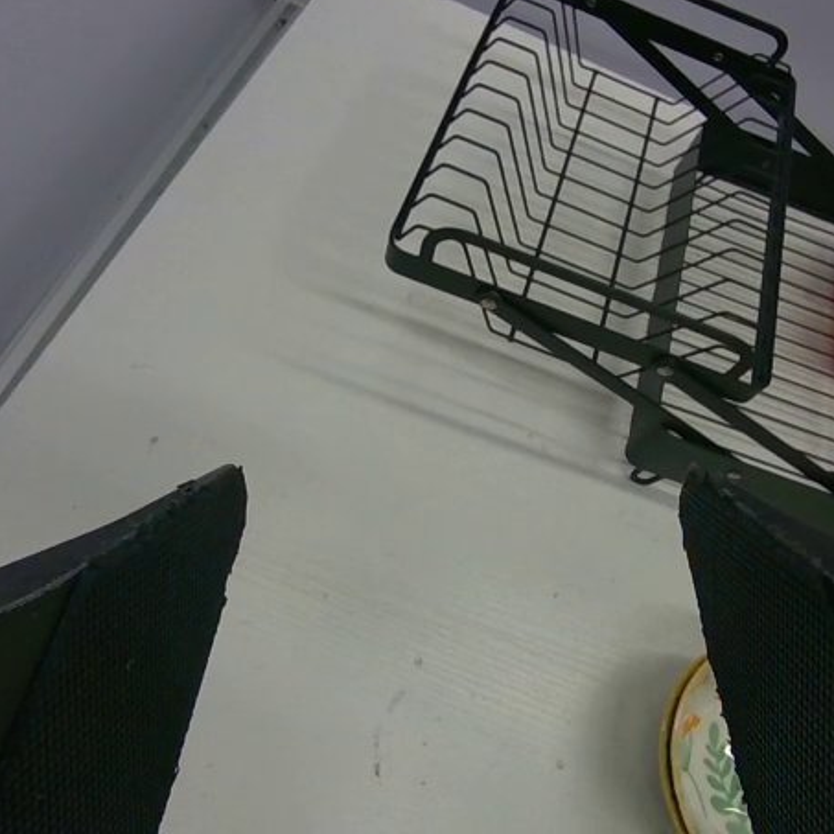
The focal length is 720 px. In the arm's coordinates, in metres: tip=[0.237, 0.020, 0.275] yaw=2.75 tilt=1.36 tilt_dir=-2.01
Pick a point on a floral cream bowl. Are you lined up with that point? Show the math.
Floral cream bowl: at (700, 783)
Going straight down, the gripper lands at: (355, 686)
Gap right in the picture: about 0.180 m
Gap up in the picture: about -0.045 m
Picture right, in the arm's axes = (cos(yaw), sin(yaw)) = (cos(2.75), sin(2.75)) = (-0.924, 0.382)
Picture up, in the arm's axes = (-sin(yaw), cos(yaw)) = (-0.382, -0.924)
Move = gap right * picture right + gap up * picture up = 0.180 * (-0.924, 0.382) + (-0.045) * (-0.382, -0.924) = (-0.149, 0.110) m
Target = tip + move = (0.237, 0.020) + (-0.149, 0.110) = (0.088, 0.130) m
Distance to move = sqrt((-0.149)^2 + 0.110^2) = 0.185 m
Lined up (within 0.02 m)? 0.185 >= 0.02, so no
